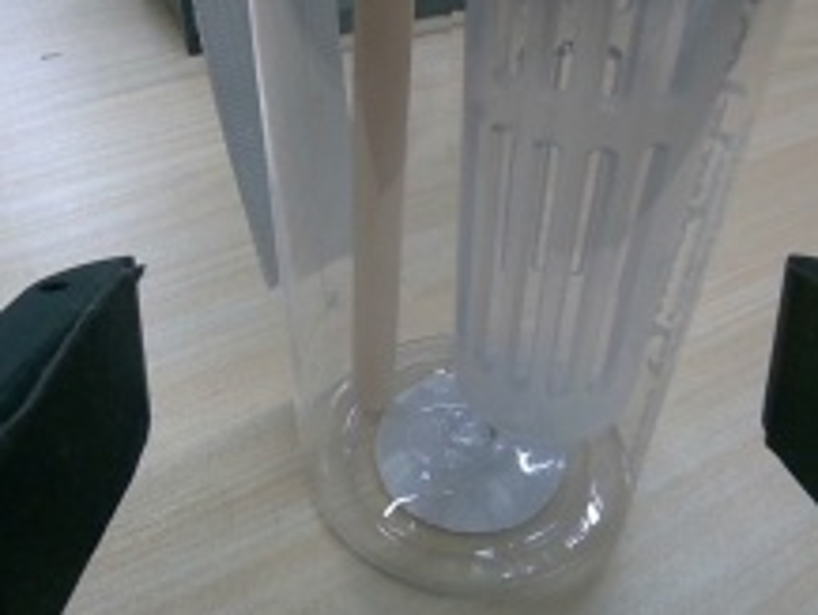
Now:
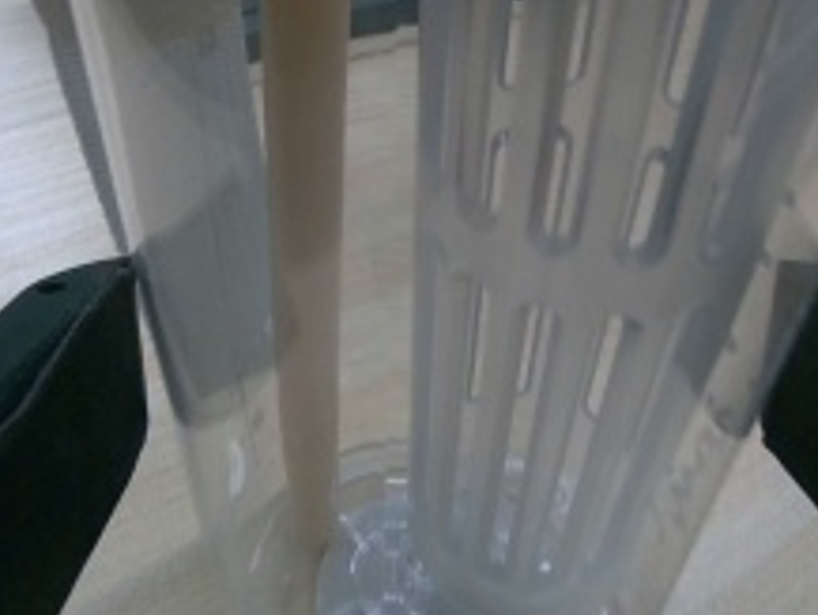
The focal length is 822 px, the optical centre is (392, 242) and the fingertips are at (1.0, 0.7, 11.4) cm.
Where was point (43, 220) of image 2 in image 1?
[137, 170]
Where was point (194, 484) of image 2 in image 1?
[289, 341]
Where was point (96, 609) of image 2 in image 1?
[197, 452]
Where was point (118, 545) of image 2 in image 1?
[214, 408]
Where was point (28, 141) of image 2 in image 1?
[124, 106]
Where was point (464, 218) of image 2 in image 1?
[498, 83]
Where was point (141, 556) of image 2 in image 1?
[232, 417]
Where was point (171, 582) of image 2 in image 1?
[257, 437]
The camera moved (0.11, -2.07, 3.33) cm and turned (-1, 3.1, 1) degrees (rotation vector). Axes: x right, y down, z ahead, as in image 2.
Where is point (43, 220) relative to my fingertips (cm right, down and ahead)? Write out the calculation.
Same point in image 1: (137, 170)
Lens distortion: small
Without the rotation = (137, 170) rotated by (1, -3.1, -1) degrees = (86, 159)
Disparity in y = 159 - 220 = -61 px
Pixels from centre = 159 - 242 = -83 px
Depth = (focal length · move down - pixels from centre · move ahead) / disparity = (822 · (-2.07) - (-83) · 3.33) / (-61) = (-1701.54 - (-276.39)) / (-61) = -1425.15 / (-61) = 23.4 cm
Right of the camera = (x - centre x) · depth / focal length = (43 - 392) · 23.4 / 822 = -9.9 cm
Down from the camera = (y - centre y) · depth / focal length = (220 - 242) · 23.4 / 822 = -0.6 cm
Offset = (right, down, depth) - fingertips = (-9.9, -0.6, 23.4) - (1.0, 0.7, 11.4) = (-10.9, -1.3, 12.0) cm
Between the fingers? no
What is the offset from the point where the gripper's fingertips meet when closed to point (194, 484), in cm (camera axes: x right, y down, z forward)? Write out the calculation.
Same point in image 1: (289, 341)
Lens distortion: small
Without the rotation = (289, 341) rotated by (1, -3.1, -1) degrees = (245, 329)
Disparity in y = 329 - 484 = -155 px
Pixels from centre = 329 - 242 = 87 px
Depth = (focal length · move down - pixels from centre · move ahead) / disparity = (822 · (-2.07) - 87 · 3.33) / (-155) = (-1701.54 - 289.71) / (-155) = -1991.25 / (-155) = 12.8 cm
Right of the camera = (x - centre x) · depth / focal length = (194 - 392) · 12.8 / 822 = -3.1 cm
Down from the camera = (y - centre y) · depth / focal length = (484 - 242) · 12.8 / 822 = 3.8 cm
Offset = (right, down, depth) - fingertips = (-3.1, 3.8, 12.8) - (1.0, 0.7, 11.4) = (-4.1, 3.1, 1.4) cm
Between the fingers? no
